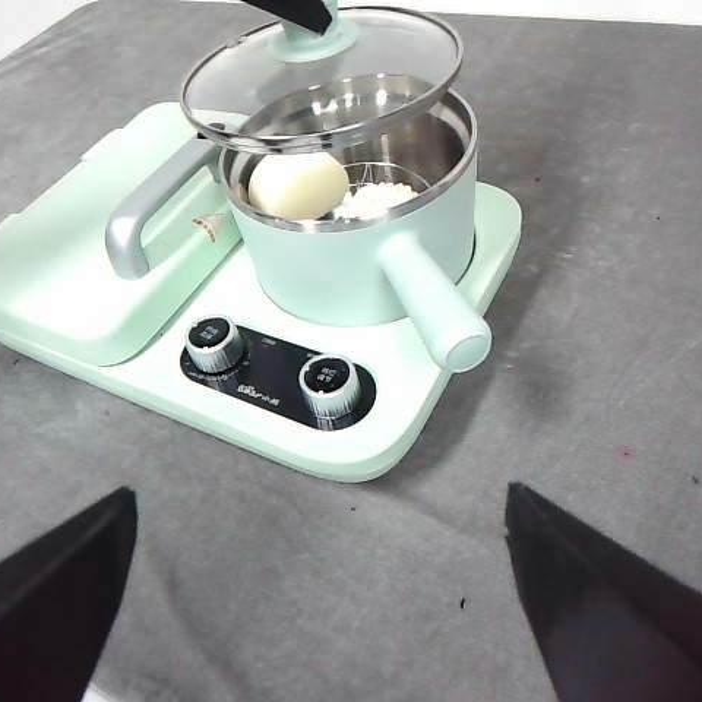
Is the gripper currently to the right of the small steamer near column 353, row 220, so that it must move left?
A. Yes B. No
B
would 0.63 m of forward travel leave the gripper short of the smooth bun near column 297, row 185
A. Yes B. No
B
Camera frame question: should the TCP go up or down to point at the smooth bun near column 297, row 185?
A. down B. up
B
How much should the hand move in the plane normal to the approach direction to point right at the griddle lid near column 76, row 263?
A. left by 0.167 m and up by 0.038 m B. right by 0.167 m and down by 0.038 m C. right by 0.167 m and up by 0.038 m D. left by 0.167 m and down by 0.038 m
D
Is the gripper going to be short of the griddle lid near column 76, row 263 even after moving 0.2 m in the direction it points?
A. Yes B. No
A
